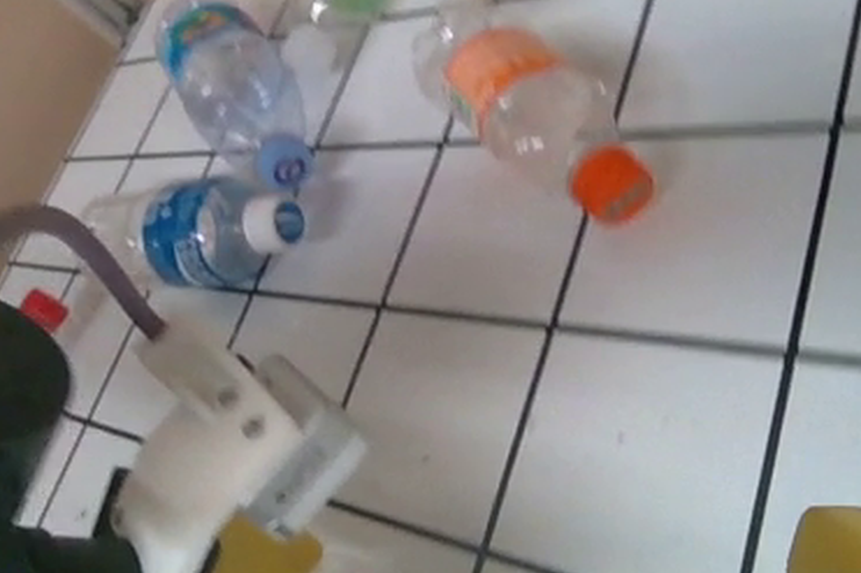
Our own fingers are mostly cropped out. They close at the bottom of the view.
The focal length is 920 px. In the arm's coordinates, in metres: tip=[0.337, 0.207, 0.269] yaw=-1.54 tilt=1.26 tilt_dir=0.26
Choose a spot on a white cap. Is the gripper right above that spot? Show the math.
White cap: pixel (272, 216)
Spot straight below the gripper: below the image
Gap right in the image ≈ -0.193 m
Gap up in the image ≈ 0.295 m
Image right, in the arm's axes = (cos(yaw), sin(yaw)) = (cos(-1.54), sin(-1.54)) = (0.031, -1.000)
Image up, in the arm's axes = (-sin(yaw), cos(yaw)) = (1.000, 0.031)
Move = gap right × image right + gap up × image up = -0.193 × (0.031, -1.000) + 0.295 × (1.000, 0.031) = (0.289, 0.202) m
New position = tip + move = (0.337, 0.207) + (0.289, 0.202) = (0.626, 0.409) m
Distance to move = √(0.289² + 0.202²) = 0.353 m
Lined up (within 0.02 m)? 0.353 ≥ 0.02, so no
